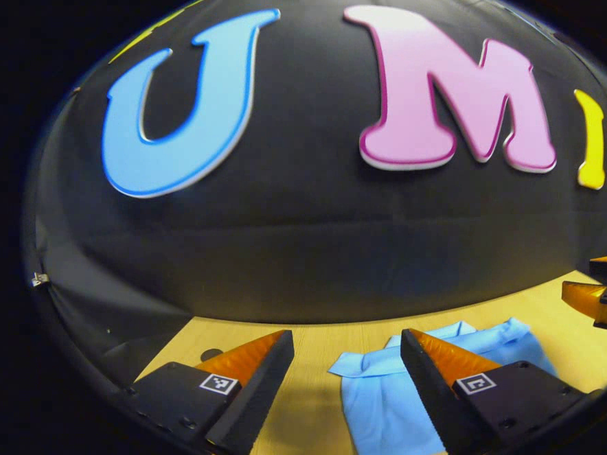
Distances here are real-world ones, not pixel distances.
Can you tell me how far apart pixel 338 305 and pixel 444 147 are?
0.306m

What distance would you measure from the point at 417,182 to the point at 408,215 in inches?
1.88

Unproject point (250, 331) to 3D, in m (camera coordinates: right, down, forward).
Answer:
(-0.123, 0.241, 0.409)

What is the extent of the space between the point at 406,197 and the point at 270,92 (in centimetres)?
21.0

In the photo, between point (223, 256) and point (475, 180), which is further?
point (223, 256)

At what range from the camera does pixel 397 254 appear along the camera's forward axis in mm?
272

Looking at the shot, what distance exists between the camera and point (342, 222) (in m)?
0.258

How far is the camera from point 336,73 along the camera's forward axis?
0.187m

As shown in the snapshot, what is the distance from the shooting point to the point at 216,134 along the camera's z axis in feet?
0.730

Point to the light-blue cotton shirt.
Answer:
(383, 402)

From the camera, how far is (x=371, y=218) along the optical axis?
0.251 meters

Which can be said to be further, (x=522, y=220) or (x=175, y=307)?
(x=175, y=307)

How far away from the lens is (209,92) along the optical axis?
0.672ft

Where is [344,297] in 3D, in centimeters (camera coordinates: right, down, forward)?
(6.1, 12.5, 32.9)

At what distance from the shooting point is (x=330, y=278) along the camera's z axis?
308mm

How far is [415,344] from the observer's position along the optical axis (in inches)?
3.92

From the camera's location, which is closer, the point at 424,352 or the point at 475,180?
the point at 424,352

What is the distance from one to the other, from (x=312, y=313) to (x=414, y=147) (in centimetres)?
32.9
